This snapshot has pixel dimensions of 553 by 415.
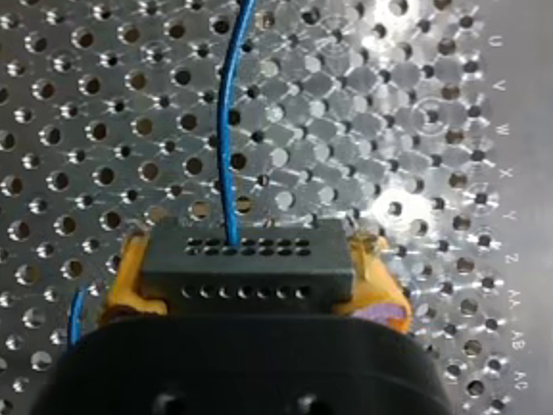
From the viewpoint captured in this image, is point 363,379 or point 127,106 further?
point 127,106

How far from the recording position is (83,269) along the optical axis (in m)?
0.256

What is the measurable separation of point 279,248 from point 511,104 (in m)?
0.196

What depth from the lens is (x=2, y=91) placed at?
0.248 metres

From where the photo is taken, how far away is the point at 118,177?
0.838 ft

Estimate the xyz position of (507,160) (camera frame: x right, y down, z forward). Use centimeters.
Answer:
(10.8, -2.2, 27.6)

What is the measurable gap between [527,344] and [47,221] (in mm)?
233

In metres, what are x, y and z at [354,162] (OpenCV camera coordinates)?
(0.036, -0.021, 0.268)

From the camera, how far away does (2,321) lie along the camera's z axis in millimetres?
254

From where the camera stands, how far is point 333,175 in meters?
0.267

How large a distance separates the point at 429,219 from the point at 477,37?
0.086 meters

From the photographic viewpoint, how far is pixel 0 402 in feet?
0.846

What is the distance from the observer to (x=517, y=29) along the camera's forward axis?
272 mm

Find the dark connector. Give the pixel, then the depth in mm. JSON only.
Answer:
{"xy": [244, 260], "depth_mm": 117}

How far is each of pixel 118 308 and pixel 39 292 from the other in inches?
6.44

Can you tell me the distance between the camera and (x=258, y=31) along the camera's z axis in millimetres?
258

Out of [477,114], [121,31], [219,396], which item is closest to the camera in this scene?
[219,396]

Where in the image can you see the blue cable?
(223,129)

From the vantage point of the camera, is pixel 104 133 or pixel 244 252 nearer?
pixel 244 252
